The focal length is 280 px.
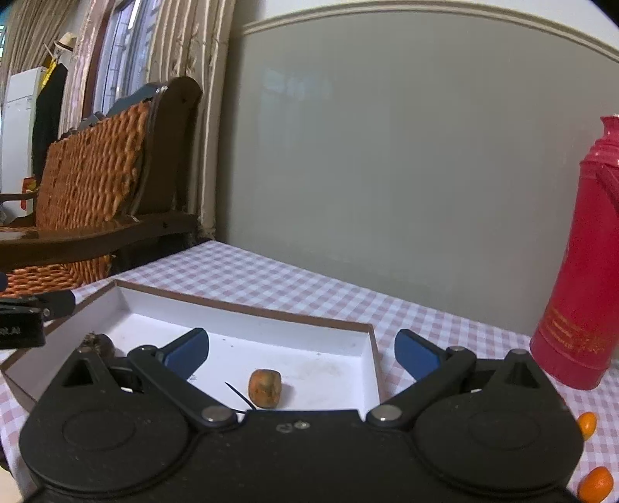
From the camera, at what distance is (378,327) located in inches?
15.01

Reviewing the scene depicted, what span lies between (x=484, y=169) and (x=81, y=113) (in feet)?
6.650

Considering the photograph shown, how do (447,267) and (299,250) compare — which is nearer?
(447,267)

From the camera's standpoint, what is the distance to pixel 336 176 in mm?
527

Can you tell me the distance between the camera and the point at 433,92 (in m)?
0.389

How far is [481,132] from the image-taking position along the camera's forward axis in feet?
1.206

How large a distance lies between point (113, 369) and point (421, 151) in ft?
1.622

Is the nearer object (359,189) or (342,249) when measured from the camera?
(359,189)

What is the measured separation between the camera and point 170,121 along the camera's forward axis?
21.65 inches

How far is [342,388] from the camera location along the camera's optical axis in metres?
0.266

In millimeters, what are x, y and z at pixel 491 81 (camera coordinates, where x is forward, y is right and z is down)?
(328, 311, -298)

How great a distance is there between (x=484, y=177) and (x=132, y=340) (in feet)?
1.814

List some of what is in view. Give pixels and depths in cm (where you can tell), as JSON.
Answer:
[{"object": "dark fruit", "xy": [101, 343], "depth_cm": 23.4}, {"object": "small brownish-orange fruit", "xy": [265, 388], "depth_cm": 22.8}, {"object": "tall red thermos", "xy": [580, 271]}]

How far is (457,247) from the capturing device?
1.434ft

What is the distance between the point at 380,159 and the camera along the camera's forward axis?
47.4cm

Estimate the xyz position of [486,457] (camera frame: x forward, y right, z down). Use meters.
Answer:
(0.036, 0.034, 0.037)

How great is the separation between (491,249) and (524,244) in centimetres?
6.2

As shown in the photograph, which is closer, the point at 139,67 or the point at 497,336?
the point at 497,336
